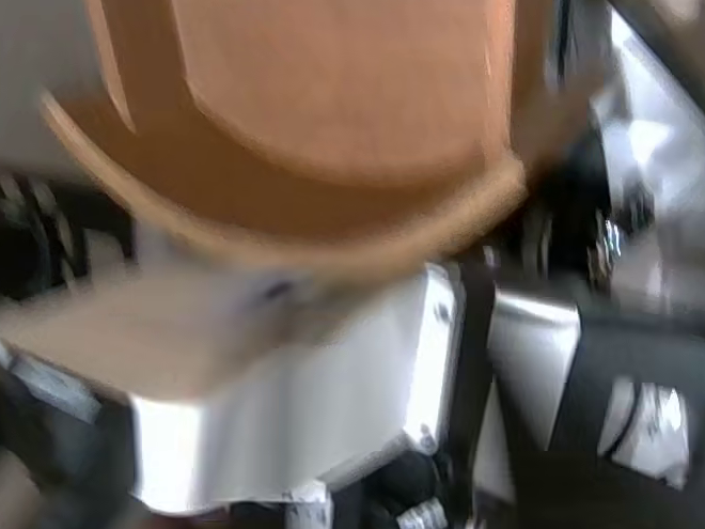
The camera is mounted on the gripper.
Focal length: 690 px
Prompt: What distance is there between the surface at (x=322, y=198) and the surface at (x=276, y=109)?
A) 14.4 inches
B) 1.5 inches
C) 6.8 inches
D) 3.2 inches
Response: D

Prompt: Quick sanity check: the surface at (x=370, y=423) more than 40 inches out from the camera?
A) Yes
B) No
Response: B

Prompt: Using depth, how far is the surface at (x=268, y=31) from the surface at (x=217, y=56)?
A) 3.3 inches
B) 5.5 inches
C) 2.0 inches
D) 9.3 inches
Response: C

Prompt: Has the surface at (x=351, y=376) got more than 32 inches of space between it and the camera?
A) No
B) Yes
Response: A

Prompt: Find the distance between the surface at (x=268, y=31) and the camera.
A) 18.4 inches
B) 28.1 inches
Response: A

